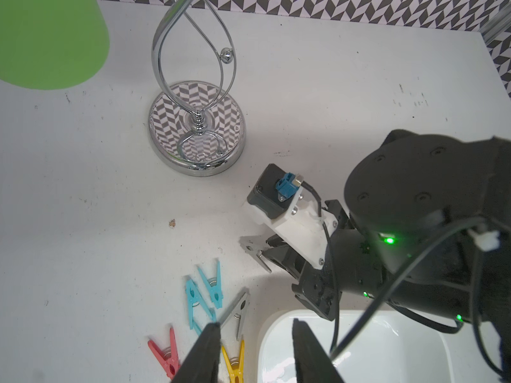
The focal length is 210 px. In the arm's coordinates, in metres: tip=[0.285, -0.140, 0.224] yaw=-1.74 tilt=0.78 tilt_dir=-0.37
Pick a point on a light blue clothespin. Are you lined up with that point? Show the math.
Light blue clothespin: at (215, 291)
Spot straight below the gripper: (211, 288)
Gap right in the picture ≈ 0.006 m
Gap up in the picture ≈ -0.004 m
Picture right, in the arm's axes = (cos(yaw), sin(yaw)) = (cos(-1.74), sin(-1.74)) = (-0.168, -0.986)
Picture up, in the arm's axes = (-sin(yaw), cos(yaw)) = (0.986, -0.168)
Move = gap right × picture right + gap up × picture up = 0.006 × (-0.168, -0.986) + (-0.004) × (0.986, -0.168) = (-0.005, -0.005) m
Goal = tip + move = (0.285, -0.140) + (-0.005, -0.005) = (0.280, -0.145) m
Distance to move = √((-0.005)² + (-0.005)²) = 0.007 m
Lined up (within 0.02 m)? 0.007 < 0.02, so yes
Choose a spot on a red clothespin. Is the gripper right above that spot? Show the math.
Red clothespin: at (168, 359)
Spot straight below the gripper: (211, 288)
Gap right in the picture ≈ -0.050 m
Gap up in the picture ≈ -0.075 m
Picture right, in the arm's axes = (cos(yaw), sin(yaw)) = (cos(-1.74), sin(-1.74)) = (-0.168, -0.986)
Picture up, in the arm's axes = (-sin(yaw), cos(yaw)) = (0.986, -0.168)
Move = gap right × picture right + gap up × picture up = -0.050 × (-0.168, -0.986) + (-0.075) × (0.986, -0.168) = (-0.066, 0.062) m
Goal = tip + move = (0.285, -0.140) + (-0.066, 0.062) = (0.219, -0.078) m
Distance to move = √((-0.066)² + 0.062²) = 0.091 m
Lined up (within 0.02 m)? 0.091 ≥ 0.02, so no
